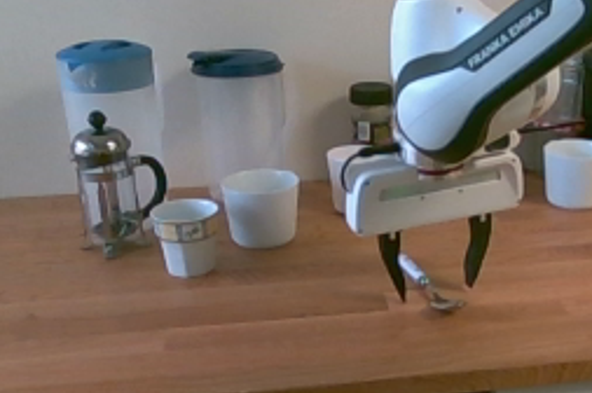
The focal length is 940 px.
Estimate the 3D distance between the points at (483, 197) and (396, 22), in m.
0.22
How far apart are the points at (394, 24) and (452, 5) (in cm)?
6.4
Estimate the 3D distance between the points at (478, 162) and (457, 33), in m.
0.15
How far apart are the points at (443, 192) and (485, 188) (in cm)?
5.0
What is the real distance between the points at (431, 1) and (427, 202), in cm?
22.0
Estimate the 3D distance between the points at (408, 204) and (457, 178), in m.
0.06
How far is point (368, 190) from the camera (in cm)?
98.6
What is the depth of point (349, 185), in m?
0.99
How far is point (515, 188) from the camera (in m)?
1.04
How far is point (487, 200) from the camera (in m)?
1.04
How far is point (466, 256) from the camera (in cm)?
109.7
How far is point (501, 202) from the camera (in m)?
1.05
